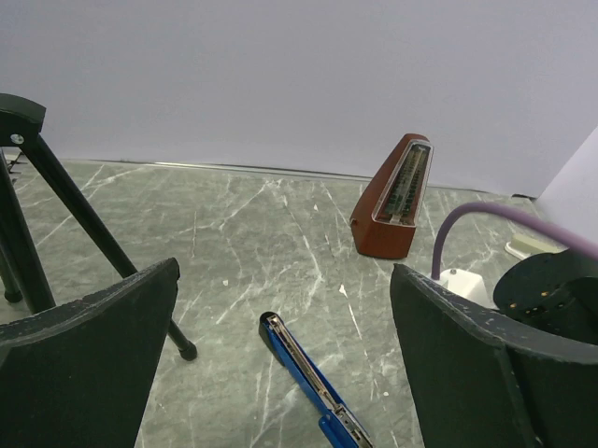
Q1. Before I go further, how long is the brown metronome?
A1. 0.205 m end to end.

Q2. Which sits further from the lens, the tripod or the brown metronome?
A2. The brown metronome lies farther out.

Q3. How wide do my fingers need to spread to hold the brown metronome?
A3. Looks like 0.097 m.

